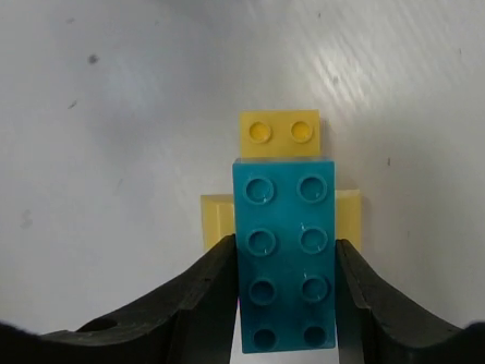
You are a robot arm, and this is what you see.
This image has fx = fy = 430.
Prompt: How long would the teal lego be if I held it up to a ruler?
(A) 6.0 cm
(B) 2.3 cm
(C) 1.4 cm
(D) 3.7 cm
Response: A

Prompt: To pick up the teal lego, how wide is it across?
(A) 5.6 cm
(B) 2.9 cm
Response: B

Prompt: I want to know how far the teal lego is from the camera.
(A) 12.9 cm
(B) 27.0 cm
Response: A

